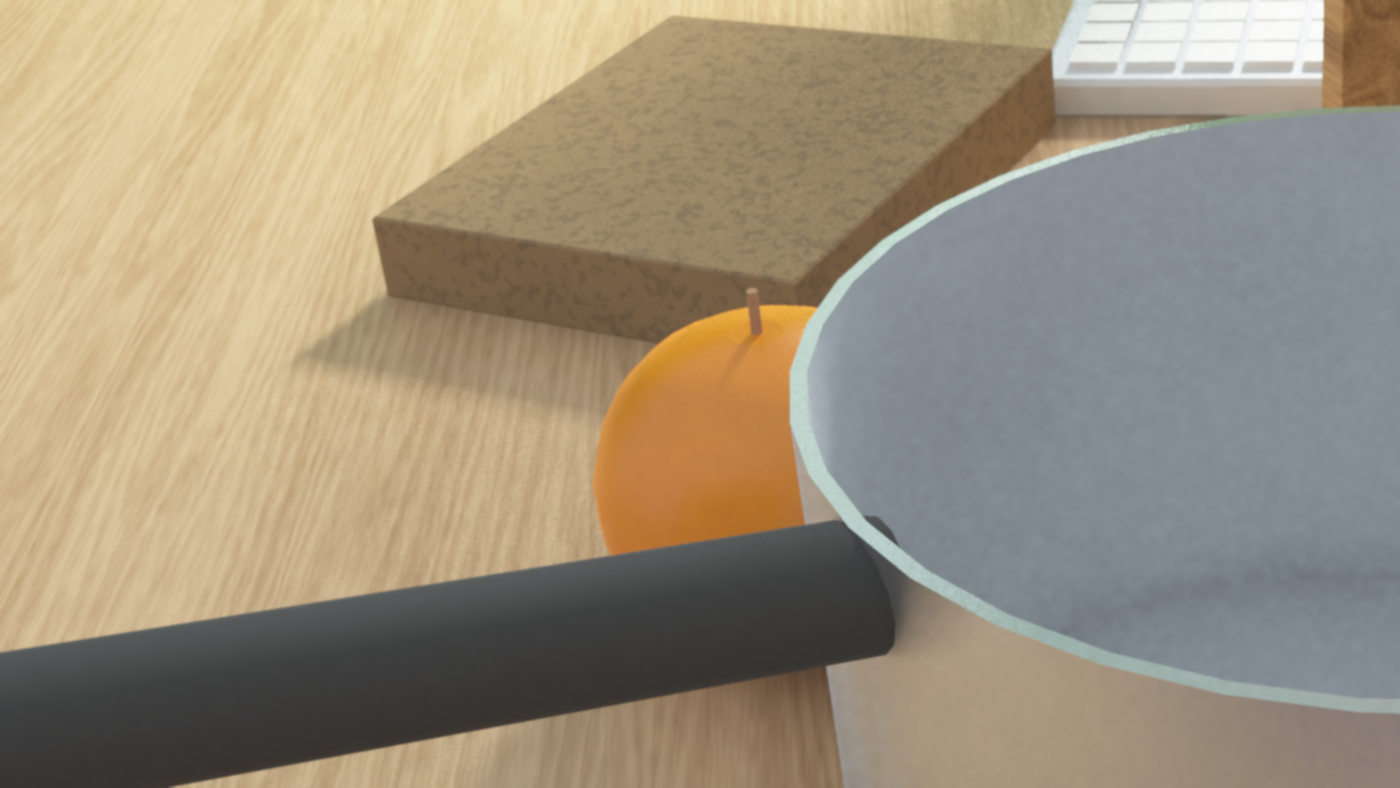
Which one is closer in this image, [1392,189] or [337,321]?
[1392,189]

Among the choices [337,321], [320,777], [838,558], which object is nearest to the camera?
[838,558]

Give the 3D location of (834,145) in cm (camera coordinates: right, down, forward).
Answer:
(4.1, -7.6, 69.7)

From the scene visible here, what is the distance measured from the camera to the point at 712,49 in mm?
782

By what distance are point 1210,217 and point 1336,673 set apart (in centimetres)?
10.0

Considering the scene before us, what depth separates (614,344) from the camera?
0.660 m

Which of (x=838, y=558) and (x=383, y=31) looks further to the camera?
(x=383, y=31)

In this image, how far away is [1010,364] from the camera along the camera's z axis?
1.529 ft

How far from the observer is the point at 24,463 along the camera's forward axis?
0.640 metres

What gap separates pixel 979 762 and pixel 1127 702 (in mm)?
36

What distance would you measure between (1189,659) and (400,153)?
0.408 meters

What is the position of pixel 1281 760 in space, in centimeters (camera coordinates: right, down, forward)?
(7.7, 4.9, 30.2)

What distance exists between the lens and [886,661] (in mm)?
352

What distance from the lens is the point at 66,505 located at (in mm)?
617

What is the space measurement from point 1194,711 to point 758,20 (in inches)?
23.98

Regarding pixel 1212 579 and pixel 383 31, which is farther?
pixel 383 31

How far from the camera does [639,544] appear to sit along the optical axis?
487mm

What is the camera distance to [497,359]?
0.660 metres

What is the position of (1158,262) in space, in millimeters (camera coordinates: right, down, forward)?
(95, -27, 472)

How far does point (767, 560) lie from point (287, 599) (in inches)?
9.90

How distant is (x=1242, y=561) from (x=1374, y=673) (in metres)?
0.043

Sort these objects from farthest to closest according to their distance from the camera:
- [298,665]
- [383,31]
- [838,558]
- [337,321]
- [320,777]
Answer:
[383,31]
[337,321]
[320,777]
[838,558]
[298,665]

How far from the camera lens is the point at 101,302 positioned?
0.729 metres
